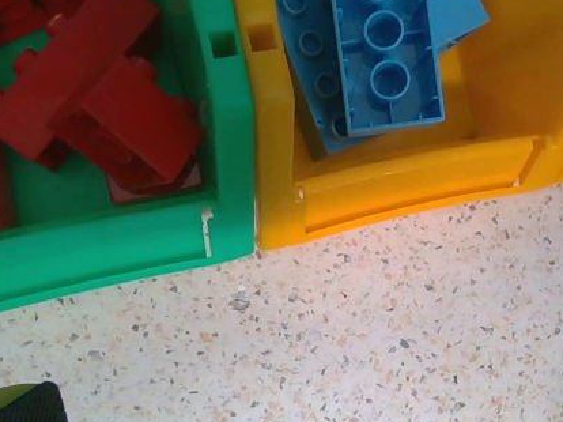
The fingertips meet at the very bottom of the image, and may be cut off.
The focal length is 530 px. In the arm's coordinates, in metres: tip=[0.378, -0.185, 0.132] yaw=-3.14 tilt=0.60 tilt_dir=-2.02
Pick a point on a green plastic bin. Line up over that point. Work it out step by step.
Green plastic bin: at (52, 268)
Spot straight below the gripper: (231, 325)
Gap right in the picture: about -0.059 m
Gap up in the picture: about 0.023 m
Picture right, in the arm's axes = (cos(yaw), sin(yaw)) = (cos(-3.14), sin(-3.14)) = (-1.000, -0.002)
Picture up, in the arm's axes = (-sin(yaw), cos(yaw)) = (0.002, -1.000)
Move = gap right * picture right + gap up * picture up = -0.059 * (-1.000, -0.002) + 0.023 * (0.002, -1.000) = (0.059, -0.023) m
New position = tip + move = (0.378, -0.185) + (0.059, -0.023) = (0.437, -0.208) m
Length of the move = sqrt(0.059^2 + (-0.023)^2) = 0.063 m
Lined up to begin with (within 0.02 m)? 0.063 >= 0.02, so no
